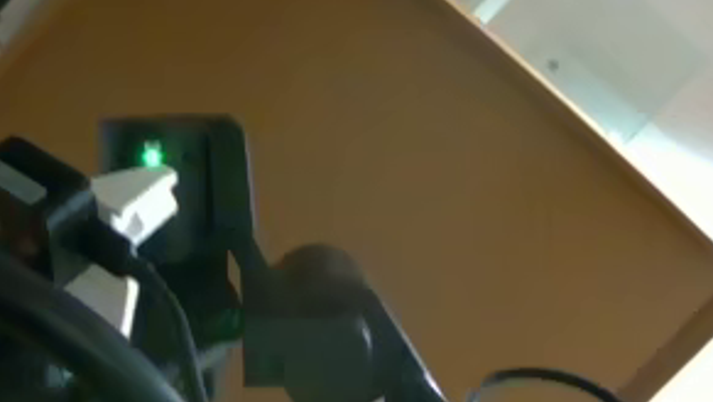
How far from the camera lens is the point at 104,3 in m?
0.97

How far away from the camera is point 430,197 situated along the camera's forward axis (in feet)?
3.17

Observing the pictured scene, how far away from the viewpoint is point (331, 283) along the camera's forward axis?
36.3cm

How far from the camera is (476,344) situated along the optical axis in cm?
97.8

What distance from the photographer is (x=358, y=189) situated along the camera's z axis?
0.97m

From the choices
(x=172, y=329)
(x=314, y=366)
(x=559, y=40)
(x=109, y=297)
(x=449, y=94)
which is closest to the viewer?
(x=109, y=297)

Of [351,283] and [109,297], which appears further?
[351,283]

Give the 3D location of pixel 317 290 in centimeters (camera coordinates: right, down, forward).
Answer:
(-1.8, 3.9, 35.9)

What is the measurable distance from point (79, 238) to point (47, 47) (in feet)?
2.66

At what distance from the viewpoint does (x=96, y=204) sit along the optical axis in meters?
0.26

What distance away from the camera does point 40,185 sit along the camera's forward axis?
0.26m

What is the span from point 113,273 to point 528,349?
30.40 inches

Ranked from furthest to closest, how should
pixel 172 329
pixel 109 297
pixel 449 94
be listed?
pixel 449 94
pixel 172 329
pixel 109 297

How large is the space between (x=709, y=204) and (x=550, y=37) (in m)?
0.65

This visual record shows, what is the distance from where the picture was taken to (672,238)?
3.120 feet

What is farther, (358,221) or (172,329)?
(358,221)

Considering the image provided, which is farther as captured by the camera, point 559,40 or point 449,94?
point 559,40

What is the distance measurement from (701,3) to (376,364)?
6.819 feet

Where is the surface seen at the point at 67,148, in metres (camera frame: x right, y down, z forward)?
(-0.371, -0.067, 0.990)

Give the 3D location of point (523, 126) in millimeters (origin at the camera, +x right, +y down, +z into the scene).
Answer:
(192, -89, 949)

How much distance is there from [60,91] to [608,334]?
73.2cm

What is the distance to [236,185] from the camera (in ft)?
1.18

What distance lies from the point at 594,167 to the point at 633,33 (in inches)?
51.72
